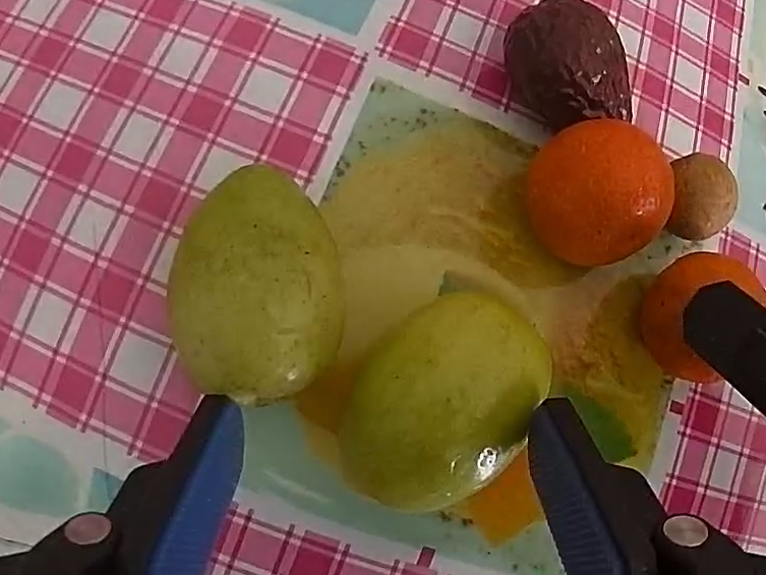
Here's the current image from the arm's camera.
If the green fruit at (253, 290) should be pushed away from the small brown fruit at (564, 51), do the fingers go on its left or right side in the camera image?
right
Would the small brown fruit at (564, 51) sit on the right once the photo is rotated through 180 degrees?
no
